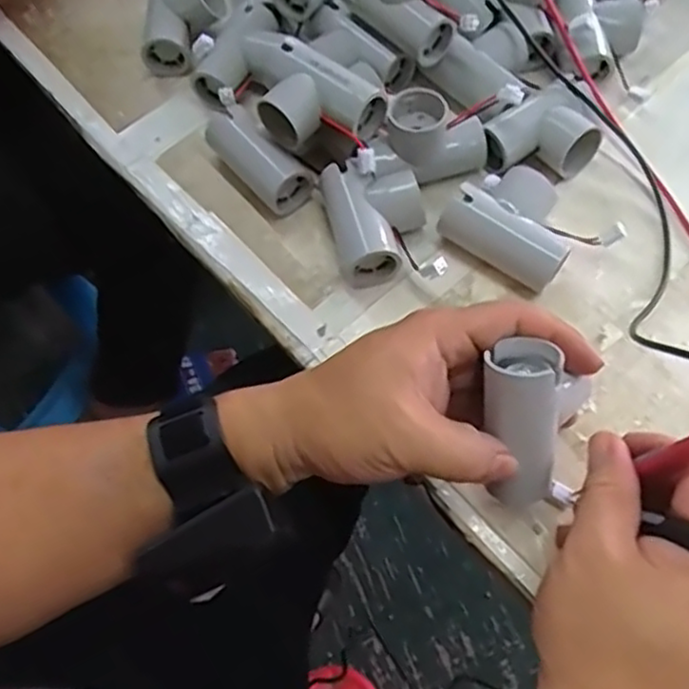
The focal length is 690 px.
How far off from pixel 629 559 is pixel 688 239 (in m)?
0.234

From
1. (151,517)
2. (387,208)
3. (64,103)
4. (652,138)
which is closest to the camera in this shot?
(151,517)

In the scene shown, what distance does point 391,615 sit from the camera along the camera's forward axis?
3.400ft

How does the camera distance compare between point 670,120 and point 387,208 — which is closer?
point 387,208

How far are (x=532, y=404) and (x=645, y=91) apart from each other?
0.927 ft

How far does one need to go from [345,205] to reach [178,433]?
17.0 cm

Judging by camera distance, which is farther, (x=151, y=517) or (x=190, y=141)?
(x=190, y=141)

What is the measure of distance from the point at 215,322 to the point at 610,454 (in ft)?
3.483

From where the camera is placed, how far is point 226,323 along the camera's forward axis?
1310 millimetres

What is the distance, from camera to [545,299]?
0.411 m

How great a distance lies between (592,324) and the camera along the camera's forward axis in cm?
39.8

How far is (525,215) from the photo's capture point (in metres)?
0.416

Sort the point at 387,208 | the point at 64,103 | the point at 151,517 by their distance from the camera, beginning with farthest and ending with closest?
the point at 64,103 → the point at 387,208 → the point at 151,517

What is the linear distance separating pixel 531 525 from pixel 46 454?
245mm

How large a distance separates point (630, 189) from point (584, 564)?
0.262 meters

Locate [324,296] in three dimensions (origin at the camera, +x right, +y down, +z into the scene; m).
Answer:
(-0.012, -0.029, 0.421)

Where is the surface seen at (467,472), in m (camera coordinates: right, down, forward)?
(0.053, 0.056, 0.298)

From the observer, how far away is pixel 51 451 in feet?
1.110

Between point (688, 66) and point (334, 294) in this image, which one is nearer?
point (334, 294)

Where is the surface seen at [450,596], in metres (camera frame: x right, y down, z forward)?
(0.162, 0.383, 1.037)

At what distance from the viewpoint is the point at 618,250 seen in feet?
1.351

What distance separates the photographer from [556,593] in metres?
0.277

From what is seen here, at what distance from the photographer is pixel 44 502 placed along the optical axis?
0.326 m
